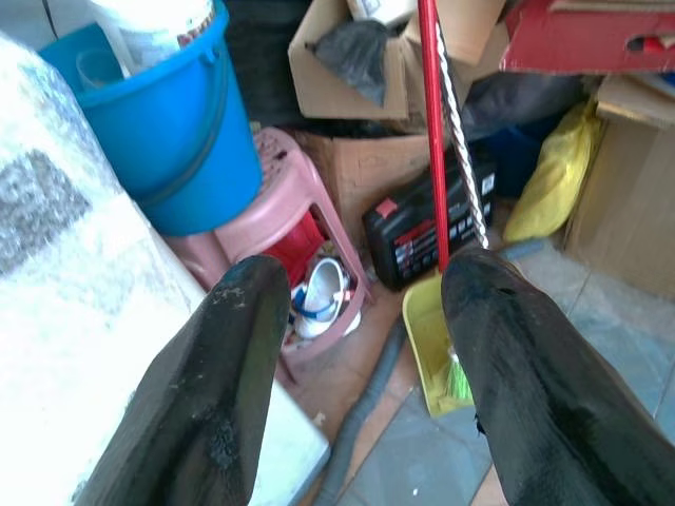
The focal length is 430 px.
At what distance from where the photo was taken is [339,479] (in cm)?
80.4

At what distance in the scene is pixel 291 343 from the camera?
90.7 cm

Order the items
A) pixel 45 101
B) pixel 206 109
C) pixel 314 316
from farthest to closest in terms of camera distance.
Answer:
pixel 314 316 → pixel 206 109 → pixel 45 101

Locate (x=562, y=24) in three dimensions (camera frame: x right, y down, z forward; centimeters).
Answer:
(25.6, -26.4, 49.7)

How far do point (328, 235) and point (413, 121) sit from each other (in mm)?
274

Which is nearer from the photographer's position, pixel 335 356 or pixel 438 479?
pixel 438 479

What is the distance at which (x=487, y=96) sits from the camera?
858mm

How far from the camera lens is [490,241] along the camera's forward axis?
1.035 metres

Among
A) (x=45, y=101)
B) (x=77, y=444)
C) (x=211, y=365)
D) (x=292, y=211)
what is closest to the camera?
(x=211, y=365)

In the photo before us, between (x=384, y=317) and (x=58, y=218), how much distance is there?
83.0 centimetres

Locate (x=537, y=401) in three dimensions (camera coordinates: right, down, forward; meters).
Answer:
(0.028, 0.022, 0.062)

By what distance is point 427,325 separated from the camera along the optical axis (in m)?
0.929

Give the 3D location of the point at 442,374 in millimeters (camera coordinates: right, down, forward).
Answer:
(203, 250, 873)

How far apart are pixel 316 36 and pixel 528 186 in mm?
522

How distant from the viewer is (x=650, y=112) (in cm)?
47.9

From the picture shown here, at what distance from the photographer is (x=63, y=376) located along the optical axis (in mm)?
268

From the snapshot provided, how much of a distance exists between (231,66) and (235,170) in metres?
0.132

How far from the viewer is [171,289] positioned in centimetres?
30.6

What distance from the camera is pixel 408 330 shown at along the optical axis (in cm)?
87.6

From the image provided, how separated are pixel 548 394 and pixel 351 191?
0.887 metres

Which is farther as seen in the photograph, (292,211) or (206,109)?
(292,211)

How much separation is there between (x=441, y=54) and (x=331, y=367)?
66.5 cm

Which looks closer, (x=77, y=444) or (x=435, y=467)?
(x=77, y=444)
